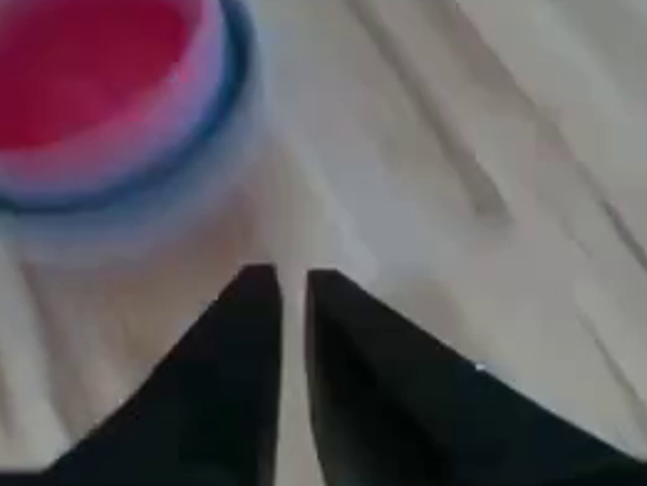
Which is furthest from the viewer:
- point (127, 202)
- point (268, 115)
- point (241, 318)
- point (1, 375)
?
point (268, 115)

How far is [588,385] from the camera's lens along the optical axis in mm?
407

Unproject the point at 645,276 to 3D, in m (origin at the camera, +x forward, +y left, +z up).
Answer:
(0.428, -0.159, -0.016)

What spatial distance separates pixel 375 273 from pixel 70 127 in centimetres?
18.2

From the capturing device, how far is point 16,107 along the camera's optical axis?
41.6 cm

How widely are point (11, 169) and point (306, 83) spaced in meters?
0.209

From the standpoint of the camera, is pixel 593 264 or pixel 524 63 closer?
pixel 593 264

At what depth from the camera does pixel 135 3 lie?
1.379 feet

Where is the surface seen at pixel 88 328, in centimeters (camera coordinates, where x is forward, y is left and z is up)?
(43.5, 13.0, -4.7)

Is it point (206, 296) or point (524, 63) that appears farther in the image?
point (524, 63)

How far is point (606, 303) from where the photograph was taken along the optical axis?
1.391ft

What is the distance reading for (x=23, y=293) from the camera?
447 mm

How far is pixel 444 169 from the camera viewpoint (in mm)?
462

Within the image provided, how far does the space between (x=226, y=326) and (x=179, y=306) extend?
0.360 metres

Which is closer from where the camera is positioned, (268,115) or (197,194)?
(197,194)

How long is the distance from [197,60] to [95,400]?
18.8 cm

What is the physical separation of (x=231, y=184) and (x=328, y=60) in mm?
148

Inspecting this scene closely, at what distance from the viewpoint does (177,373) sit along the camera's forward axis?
7.4cm

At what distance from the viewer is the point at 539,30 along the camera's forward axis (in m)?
0.499

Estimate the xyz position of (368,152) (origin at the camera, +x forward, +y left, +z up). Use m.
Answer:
(0.470, -0.024, 0.053)

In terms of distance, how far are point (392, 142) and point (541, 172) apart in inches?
3.25

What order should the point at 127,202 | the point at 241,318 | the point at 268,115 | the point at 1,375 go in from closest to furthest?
the point at 241,318 < the point at 127,202 < the point at 1,375 < the point at 268,115

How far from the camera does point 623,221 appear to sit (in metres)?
0.442
